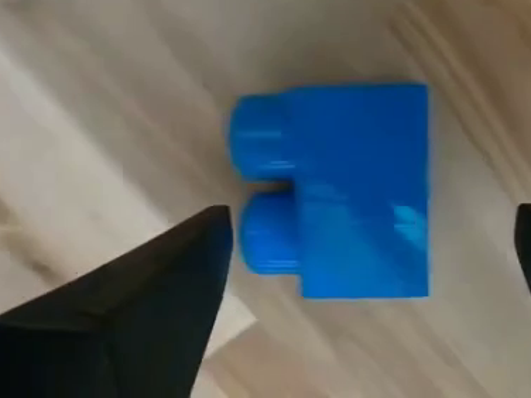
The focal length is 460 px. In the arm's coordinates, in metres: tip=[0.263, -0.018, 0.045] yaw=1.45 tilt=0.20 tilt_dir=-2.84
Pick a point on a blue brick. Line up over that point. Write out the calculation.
Blue brick: pixel (339, 189)
Going straight down, the gripper lands at: (378, 196)
Error right in the image: about -0.011 m
Error up in the image: about 0.002 m
Image right, in the arm's axes = (cos(yaw), sin(yaw)) = (cos(1.45), sin(1.45)) = (0.121, 0.993)
Image up, in the arm's axes = (-sin(yaw), cos(yaw)) = (-0.993, 0.121)
Move = error right * image right + error up * image up = -0.011 * (0.121, 0.993) + 0.002 * (-0.993, 0.121) = (-0.003, -0.011) m
Target = tip + move = (0.263, -0.018) + (-0.003, -0.011) = (0.260, -0.029) m
Length of the move = sqrt((-0.003)^2 + (-0.011)^2) = 0.011 m
Lined up before moving (within 0.02 m)? 0.011 < 0.02, so yes
